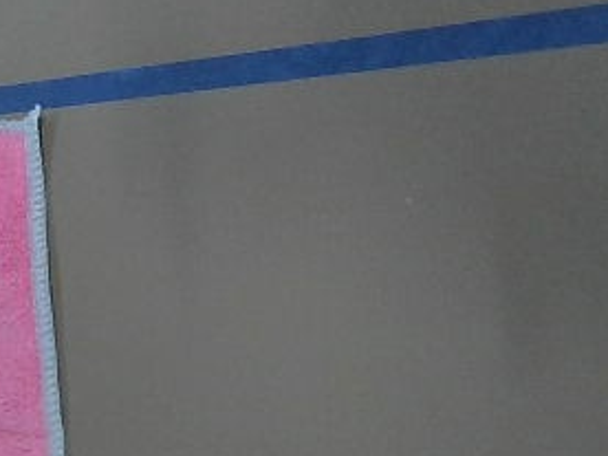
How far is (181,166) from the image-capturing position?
32.0 centimetres

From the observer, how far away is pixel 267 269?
308 millimetres

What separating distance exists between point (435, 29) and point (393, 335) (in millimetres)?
87

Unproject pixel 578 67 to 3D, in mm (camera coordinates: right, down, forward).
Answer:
(71, -42, 275)

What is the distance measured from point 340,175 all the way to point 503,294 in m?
0.06

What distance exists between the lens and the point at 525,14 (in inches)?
11.02

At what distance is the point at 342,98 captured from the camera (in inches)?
11.78

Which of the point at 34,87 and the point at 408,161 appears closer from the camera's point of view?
the point at 408,161

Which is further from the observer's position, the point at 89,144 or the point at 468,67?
the point at 89,144

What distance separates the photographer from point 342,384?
11.77 inches

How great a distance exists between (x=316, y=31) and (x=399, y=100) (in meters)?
0.03

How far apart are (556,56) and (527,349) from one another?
0.08 metres

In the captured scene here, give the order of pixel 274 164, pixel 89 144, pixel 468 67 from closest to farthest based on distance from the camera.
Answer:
pixel 468 67 < pixel 274 164 < pixel 89 144

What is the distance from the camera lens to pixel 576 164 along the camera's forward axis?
27.5cm

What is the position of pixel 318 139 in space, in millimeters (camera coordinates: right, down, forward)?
(4, -26, 302)

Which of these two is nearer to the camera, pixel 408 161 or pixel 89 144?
pixel 408 161

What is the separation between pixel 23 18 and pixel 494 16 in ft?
0.53

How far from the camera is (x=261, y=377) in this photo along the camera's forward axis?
1.012 ft

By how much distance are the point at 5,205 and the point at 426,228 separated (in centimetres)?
14.7

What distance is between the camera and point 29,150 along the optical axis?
1.115 ft

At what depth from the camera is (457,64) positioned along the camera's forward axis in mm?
287

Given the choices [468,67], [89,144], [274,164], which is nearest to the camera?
[468,67]

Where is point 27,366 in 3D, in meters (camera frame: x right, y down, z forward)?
(-0.093, 0.047, 0.338)
